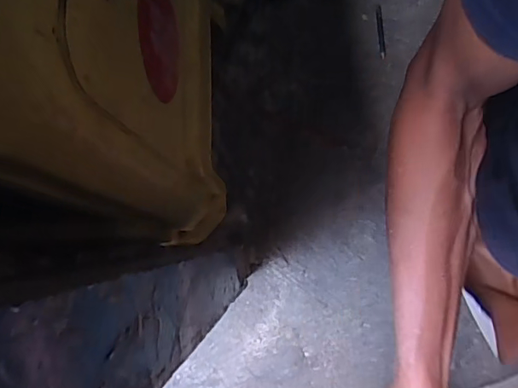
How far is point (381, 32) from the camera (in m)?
0.72
